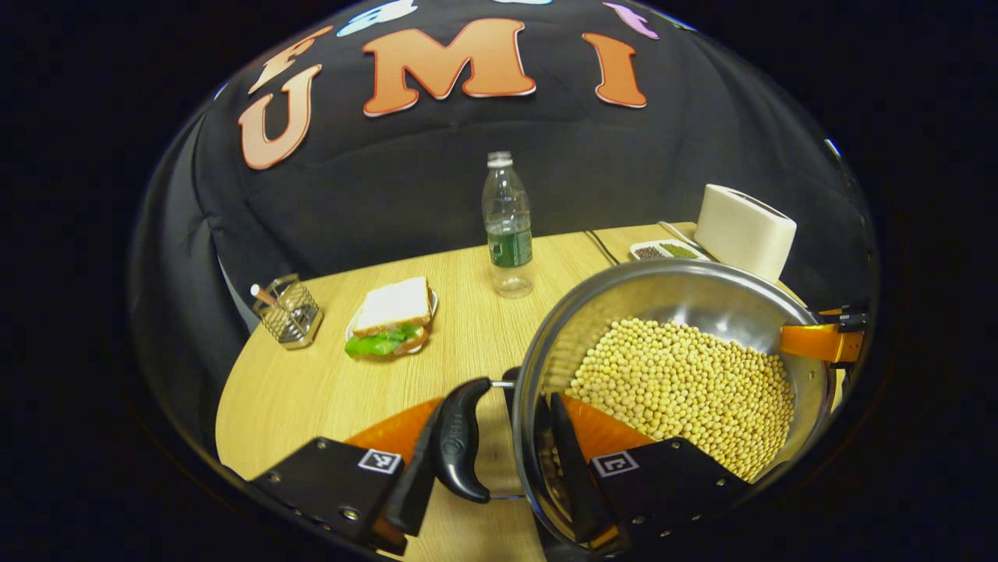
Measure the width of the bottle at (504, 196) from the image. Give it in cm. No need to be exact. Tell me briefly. The real width of the bottle at (504, 196) is roughly 5 centimetres.
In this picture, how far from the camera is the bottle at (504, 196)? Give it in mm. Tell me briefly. In this image, the depth of the bottle at (504, 196) is roughly 254 millimetres.
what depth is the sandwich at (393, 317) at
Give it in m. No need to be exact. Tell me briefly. The camera is separated from the sandwich at (393, 317) by 0.27 metres.
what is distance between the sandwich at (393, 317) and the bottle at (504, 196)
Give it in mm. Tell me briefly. The distance of the sandwich at (393, 317) from the bottle at (504, 196) is about 202 millimetres.
